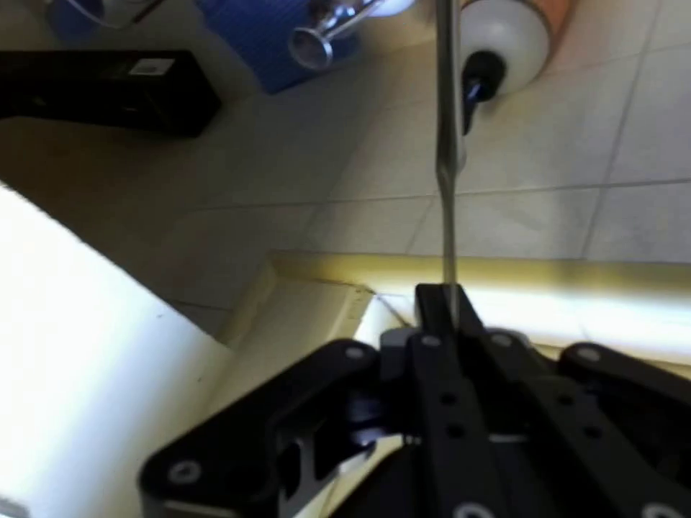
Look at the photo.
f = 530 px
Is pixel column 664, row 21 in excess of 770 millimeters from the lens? no
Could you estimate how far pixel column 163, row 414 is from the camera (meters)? 0.355 meters
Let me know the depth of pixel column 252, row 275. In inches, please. 17.0 inches
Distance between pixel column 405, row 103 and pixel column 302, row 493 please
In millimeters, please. 412 millimeters
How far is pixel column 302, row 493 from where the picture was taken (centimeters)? 10.3 centimeters
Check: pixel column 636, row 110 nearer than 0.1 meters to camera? no
